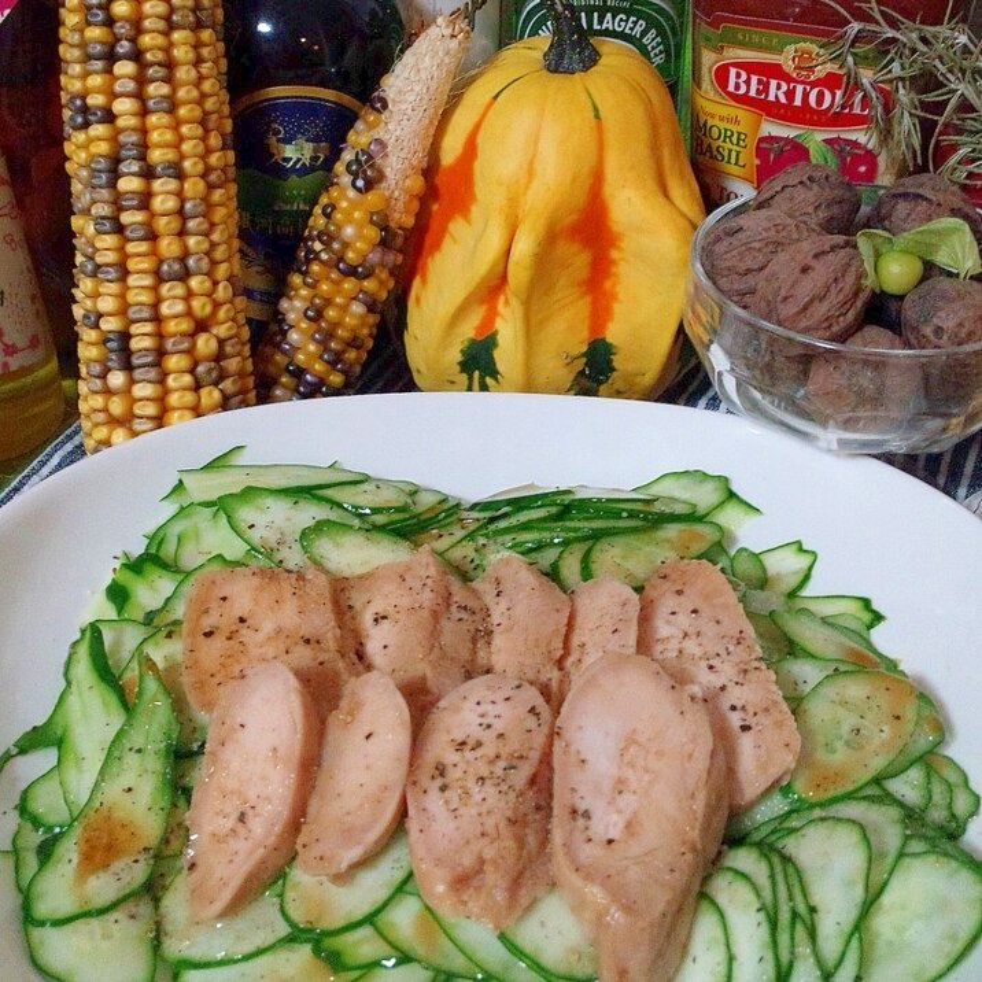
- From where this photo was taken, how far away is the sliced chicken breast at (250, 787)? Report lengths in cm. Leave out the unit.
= 37.6
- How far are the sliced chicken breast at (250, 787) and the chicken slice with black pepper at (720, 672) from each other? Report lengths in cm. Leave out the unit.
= 12.0
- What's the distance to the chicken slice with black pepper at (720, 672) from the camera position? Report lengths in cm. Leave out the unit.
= 40.0
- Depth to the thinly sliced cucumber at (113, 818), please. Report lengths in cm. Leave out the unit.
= 37.9
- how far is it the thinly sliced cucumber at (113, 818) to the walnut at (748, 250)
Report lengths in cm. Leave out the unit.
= 23.8
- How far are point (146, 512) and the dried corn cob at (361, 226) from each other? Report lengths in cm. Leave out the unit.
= 11.7
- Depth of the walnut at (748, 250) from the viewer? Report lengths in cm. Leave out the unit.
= 46.4
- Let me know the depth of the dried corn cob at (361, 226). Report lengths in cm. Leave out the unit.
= 50.8
